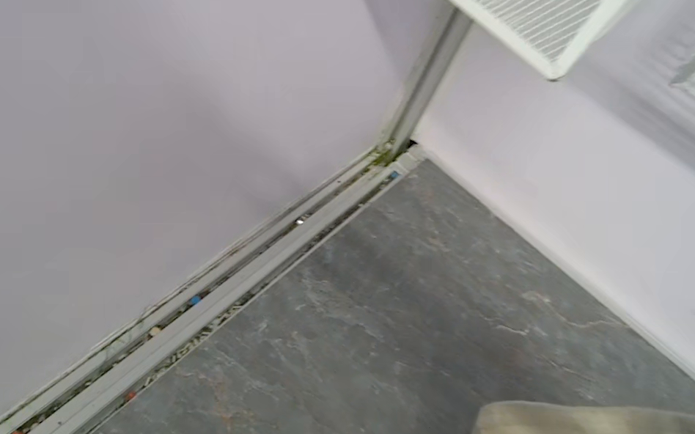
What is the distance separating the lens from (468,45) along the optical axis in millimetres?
612

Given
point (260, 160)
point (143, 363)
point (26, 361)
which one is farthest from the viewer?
point (260, 160)

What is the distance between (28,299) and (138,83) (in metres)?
0.162

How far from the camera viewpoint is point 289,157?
508 millimetres

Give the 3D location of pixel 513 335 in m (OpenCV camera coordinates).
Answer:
(0.174, 0.118, 0.540)

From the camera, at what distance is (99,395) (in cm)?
37.7

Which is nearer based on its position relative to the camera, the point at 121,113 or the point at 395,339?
the point at 121,113

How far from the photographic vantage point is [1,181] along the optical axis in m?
0.244

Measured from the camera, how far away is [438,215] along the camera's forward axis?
2.014 ft

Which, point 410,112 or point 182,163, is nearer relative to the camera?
point 182,163

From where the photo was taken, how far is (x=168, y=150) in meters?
0.339

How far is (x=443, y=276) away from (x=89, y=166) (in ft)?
1.264

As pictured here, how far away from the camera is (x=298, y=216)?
0.580 m

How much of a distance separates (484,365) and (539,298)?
0.130 meters

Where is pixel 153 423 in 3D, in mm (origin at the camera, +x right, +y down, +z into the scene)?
(-147, 146, 364)

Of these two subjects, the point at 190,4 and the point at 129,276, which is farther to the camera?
the point at 129,276

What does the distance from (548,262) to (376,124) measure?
0.267m

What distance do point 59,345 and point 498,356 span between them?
408mm

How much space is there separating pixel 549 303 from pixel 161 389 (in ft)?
1.414

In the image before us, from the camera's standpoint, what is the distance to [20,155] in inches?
9.57

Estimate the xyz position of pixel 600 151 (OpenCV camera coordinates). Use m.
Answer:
(0.283, -0.069, 0.580)

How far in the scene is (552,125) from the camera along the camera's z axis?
0.598 m

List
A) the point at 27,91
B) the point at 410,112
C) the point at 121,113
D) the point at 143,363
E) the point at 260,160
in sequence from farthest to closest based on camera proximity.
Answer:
1. the point at 410,112
2. the point at 260,160
3. the point at 143,363
4. the point at 121,113
5. the point at 27,91
